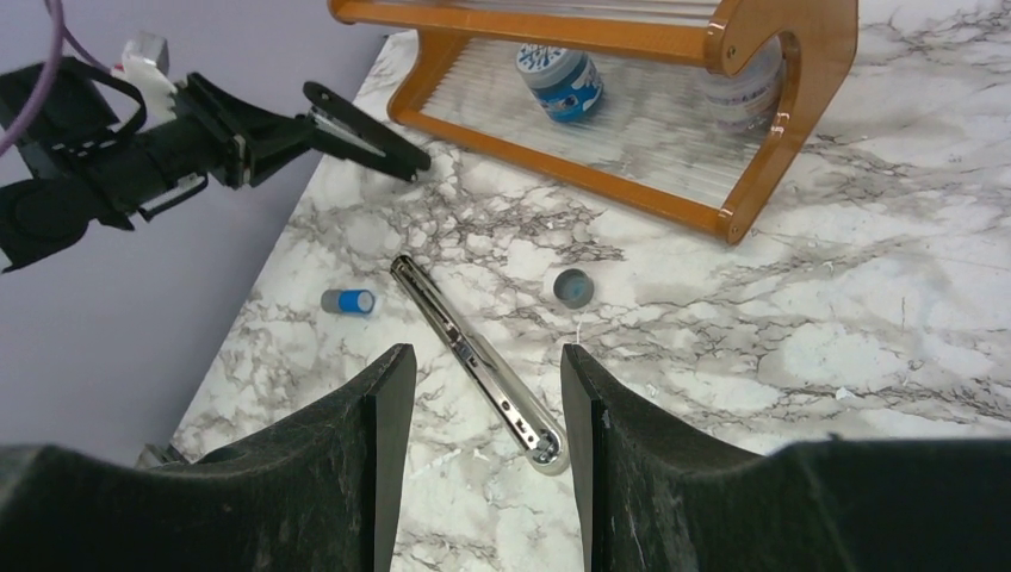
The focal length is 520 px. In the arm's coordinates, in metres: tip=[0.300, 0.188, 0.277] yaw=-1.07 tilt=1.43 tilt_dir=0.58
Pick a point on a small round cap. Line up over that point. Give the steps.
Small round cap: pixel (574, 285)
Going straight down, the gripper lands at: (700, 488)
Gap right in the image ≈ -0.072 m
Gap up in the image ≈ 0.173 m
Image right, in the arm's axes = (cos(yaw), sin(yaw)) = (cos(-1.07), sin(-1.07)) = (0.480, -0.877)
Image up, in the arm's axes = (-sin(yaw), cos(yaw)) = (0.877, 0.480)
Move = gap right × image right + gap up × image up = -0.072 × (0.480, -0.877) + 0.173 × (0.877, 0.480) = (0.117, 0.146) m
Goal = tip + move = (0.300, 0.188) + (0.117, 0.146) = (0.417, 0.334) m
Distance to move = √(0.117² + 0.146²) = 0.187 m
Lined up to begin with (within 0.02 m)? 0.187 ≥ 0.02, so no
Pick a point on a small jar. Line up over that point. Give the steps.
Small jar: pixel (742, 98)
Going straight down, the gripper lands at: (700, 488)
Gap right in the image ≈ 0.096 m
Gap up in the image ≈ 0.254 m
Image right, in the arm's axes = (cos(yaw), sin(yaw)) = (cos(-1.07), sin(-1.07)) = (0.480, -0.877)
Image up, in the arm's axes = (-sin(yaw), cos(yaw)) = (0.877, 0.480)
Move = gap right × image right + gap up × image up = 0.096 × (0.480, -0.877) + 0.254 × (0.877, 0.480) = (0.269, 0.038) m
Goal = tip + move = (0.300, 0.188) + (0.269, 0.038) = (0.569, 0.226) m
Distance to move = √(0.269² + 0.038²) = 0.272 m
Lined up to begin with (within 0.02 m)? 0.272 ≥ 0.02, so no
